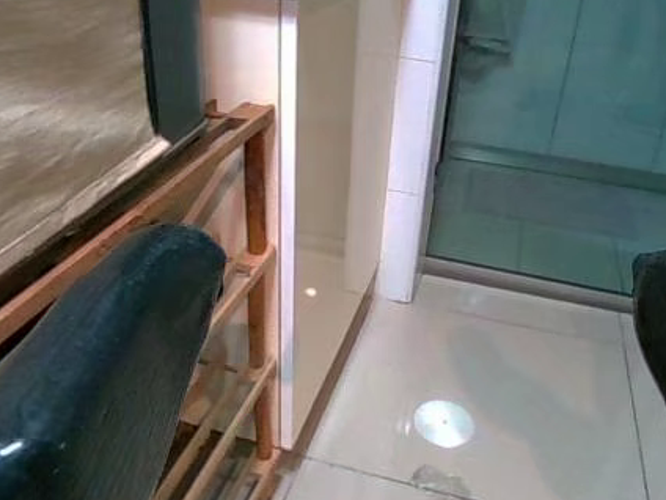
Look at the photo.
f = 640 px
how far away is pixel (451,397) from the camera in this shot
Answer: It's 112.4 cm away.
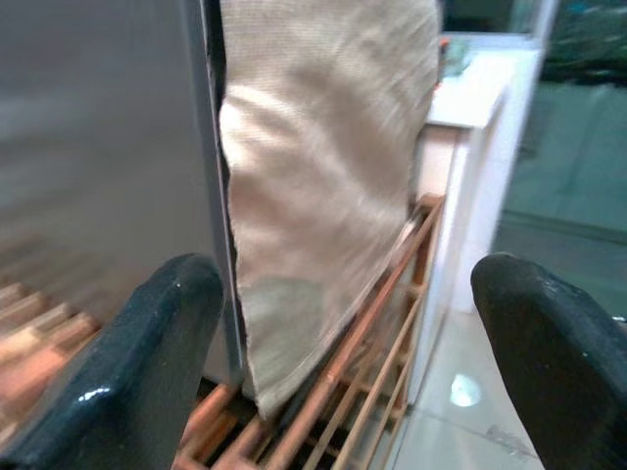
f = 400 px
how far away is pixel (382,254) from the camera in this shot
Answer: It's 46.4 cm away.
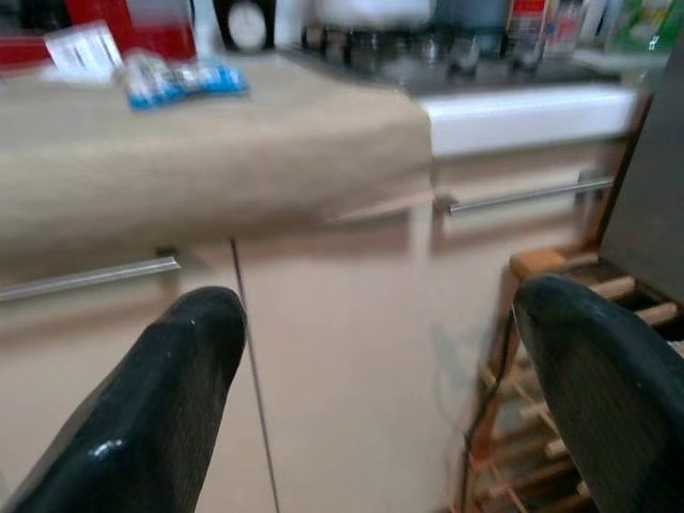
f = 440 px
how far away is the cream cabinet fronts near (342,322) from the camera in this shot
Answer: It's 44.4 cm away.
